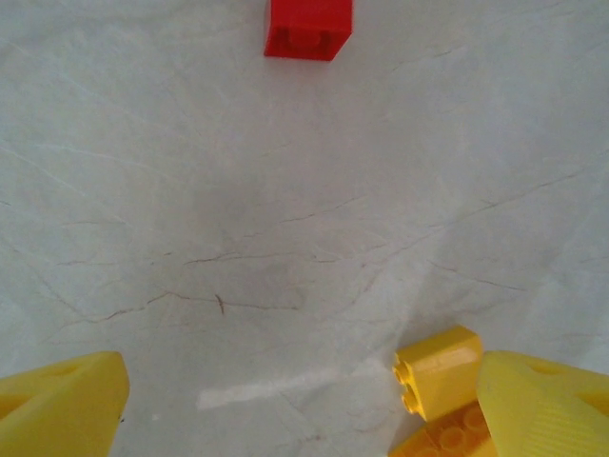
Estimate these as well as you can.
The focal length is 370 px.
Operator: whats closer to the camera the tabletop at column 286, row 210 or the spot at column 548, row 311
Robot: The tabletop at column 286, row 210 is closest.
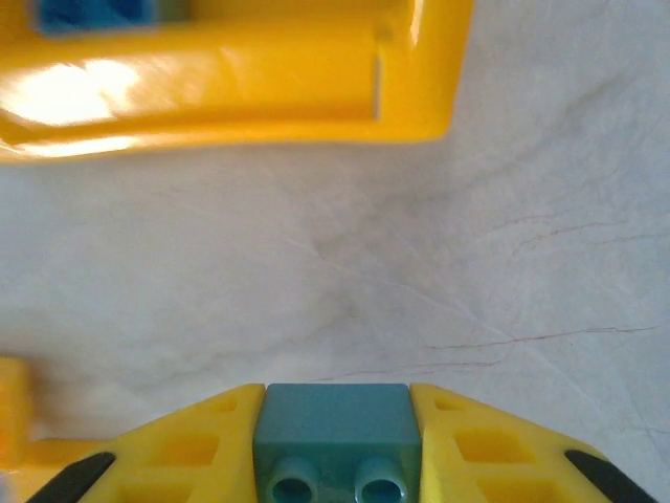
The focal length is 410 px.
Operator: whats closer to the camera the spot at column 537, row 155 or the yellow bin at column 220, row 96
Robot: The yellow bin at column 220, row 96 is closest.
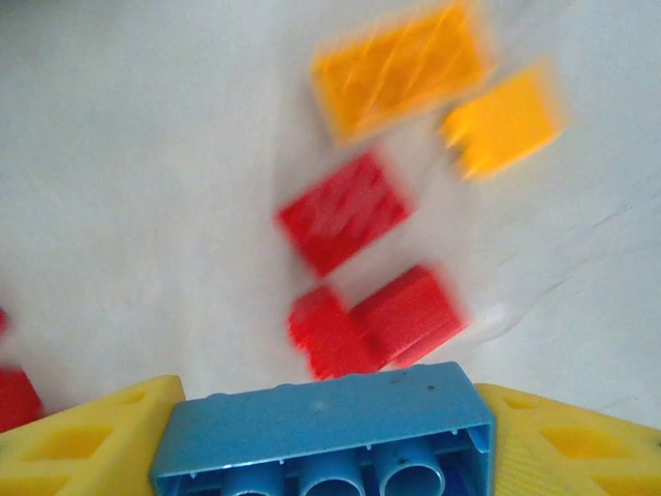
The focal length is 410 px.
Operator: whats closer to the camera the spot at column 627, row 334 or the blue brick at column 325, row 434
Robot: The blue brick at column 325, row 434 is closest.
